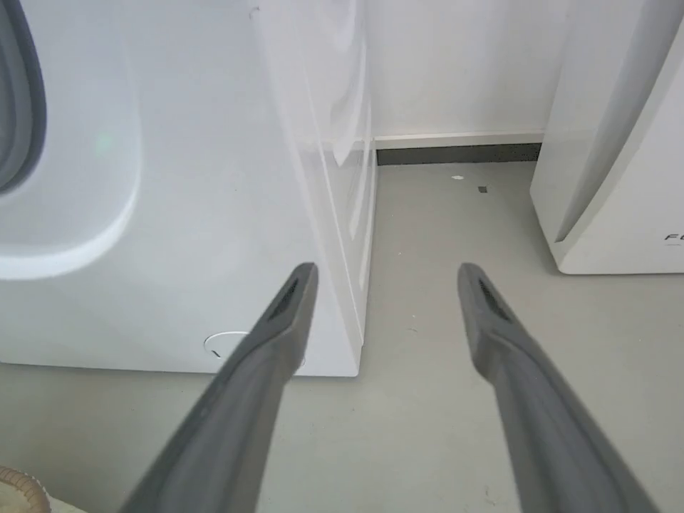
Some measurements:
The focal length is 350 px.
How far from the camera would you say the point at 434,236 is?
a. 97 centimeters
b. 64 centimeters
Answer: b. 64 centimeters
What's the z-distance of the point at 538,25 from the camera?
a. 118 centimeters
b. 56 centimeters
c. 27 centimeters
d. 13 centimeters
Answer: b. 56 centimeters
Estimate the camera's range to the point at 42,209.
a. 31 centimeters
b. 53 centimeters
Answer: a. 31 centimeters
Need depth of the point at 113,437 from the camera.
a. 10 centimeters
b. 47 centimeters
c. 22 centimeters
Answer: b. 47 centimeters
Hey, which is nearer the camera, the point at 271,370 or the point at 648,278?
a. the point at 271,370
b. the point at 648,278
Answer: a. the point at 271,370
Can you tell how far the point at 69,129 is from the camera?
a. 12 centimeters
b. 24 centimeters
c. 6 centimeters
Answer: b. 24 centimeters
